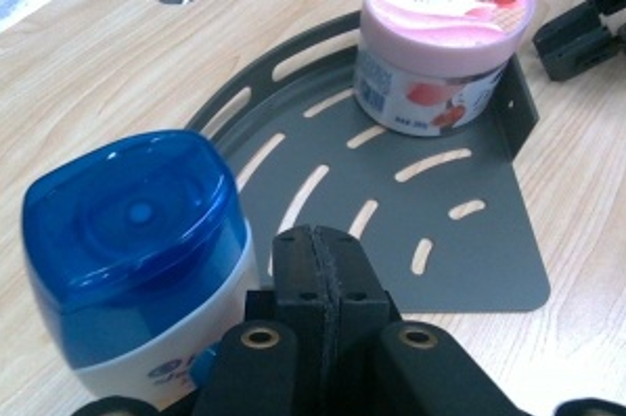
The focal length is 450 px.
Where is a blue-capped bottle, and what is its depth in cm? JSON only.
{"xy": [135, 245], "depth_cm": 8.8}
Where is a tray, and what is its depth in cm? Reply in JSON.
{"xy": [465, 262], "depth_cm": 25.8}
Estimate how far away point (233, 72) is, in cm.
34.5
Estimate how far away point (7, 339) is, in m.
0.250
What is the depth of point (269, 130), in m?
0.313
